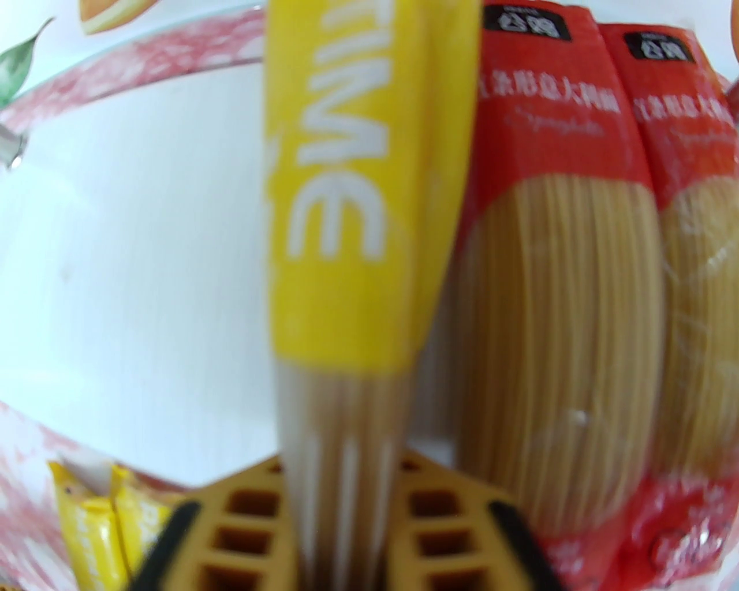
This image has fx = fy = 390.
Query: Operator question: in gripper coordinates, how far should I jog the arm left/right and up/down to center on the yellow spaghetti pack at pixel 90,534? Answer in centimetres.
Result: left 17.7 / down 14.7
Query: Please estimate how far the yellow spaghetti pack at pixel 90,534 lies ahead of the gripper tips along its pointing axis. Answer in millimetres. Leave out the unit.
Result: 10
